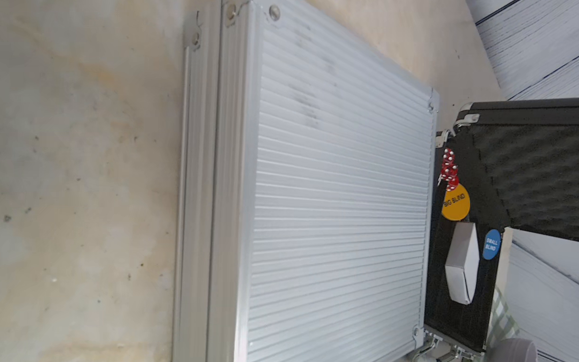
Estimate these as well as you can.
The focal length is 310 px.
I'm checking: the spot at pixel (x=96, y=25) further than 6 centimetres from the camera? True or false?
true
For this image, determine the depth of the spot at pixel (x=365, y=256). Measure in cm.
around 20.5 centimetres
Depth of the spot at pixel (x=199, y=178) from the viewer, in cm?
around 15.5 centimetres
